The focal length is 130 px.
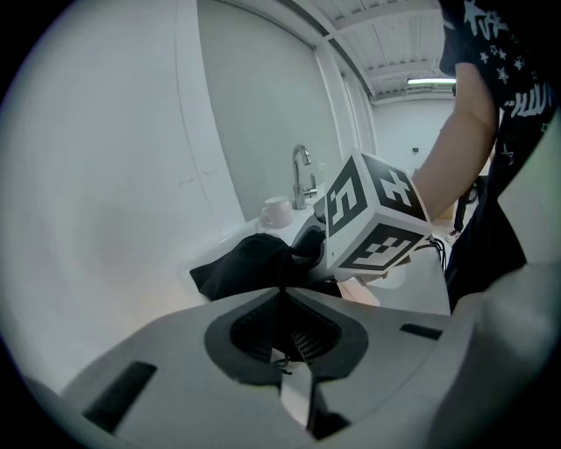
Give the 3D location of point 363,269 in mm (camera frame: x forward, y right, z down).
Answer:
(99, 72, 40)

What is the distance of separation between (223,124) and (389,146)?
4.551 meters

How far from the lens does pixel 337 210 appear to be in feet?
0.329

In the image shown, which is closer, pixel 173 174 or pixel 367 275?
pixel 367 275

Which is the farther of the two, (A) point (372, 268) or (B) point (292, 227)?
(B) point (292, 227)

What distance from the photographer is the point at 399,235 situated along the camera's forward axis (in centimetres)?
7.0

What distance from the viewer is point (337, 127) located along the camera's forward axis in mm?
1354

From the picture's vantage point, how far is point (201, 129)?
30.6cm

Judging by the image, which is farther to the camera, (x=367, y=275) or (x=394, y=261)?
(x=367, y=275)

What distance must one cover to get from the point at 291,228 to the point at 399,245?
1.241ft

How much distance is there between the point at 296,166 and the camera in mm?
511

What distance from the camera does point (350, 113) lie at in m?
1.220

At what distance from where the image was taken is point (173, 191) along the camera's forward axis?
285 millimetres

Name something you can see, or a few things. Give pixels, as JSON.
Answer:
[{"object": "cloth", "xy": [250, 264]}]

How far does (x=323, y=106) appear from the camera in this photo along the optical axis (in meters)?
1.122

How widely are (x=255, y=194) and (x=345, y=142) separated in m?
1.487

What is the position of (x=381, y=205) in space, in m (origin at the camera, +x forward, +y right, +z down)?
(0.063, 0.057, -0.010)

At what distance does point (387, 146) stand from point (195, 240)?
15.787 feet
